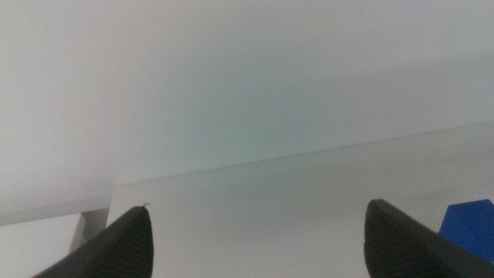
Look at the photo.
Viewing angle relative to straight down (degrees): 53°
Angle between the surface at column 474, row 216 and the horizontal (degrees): 4°
